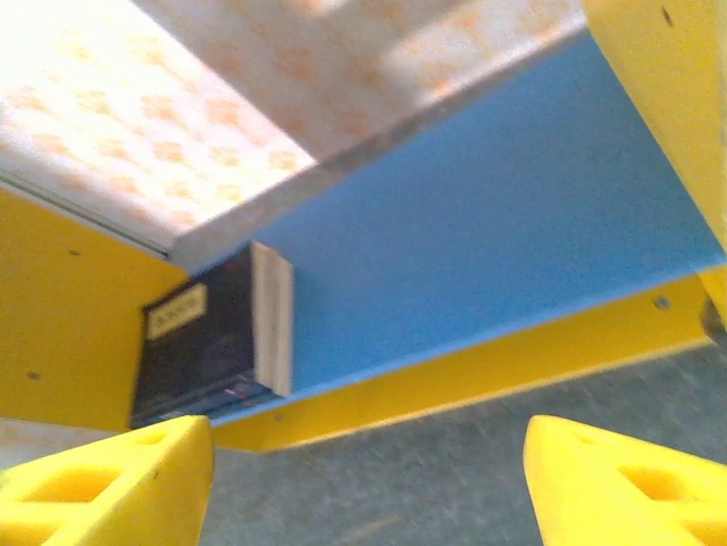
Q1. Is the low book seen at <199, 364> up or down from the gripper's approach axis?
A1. down

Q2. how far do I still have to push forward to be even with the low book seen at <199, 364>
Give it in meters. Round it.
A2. approx. 0.25 meters

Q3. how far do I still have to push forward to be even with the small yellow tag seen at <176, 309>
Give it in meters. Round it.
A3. approx. 0.31 meters

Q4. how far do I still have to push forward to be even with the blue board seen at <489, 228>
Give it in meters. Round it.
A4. approx. 0.22 meters

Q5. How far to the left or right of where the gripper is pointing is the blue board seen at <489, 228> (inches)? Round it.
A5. right: 3 inches

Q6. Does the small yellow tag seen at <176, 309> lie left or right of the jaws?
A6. left

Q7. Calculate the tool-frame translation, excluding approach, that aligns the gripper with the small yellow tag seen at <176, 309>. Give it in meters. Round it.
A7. left: 0.19 meters and down: 0.16 meters

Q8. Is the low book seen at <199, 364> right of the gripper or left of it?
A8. left

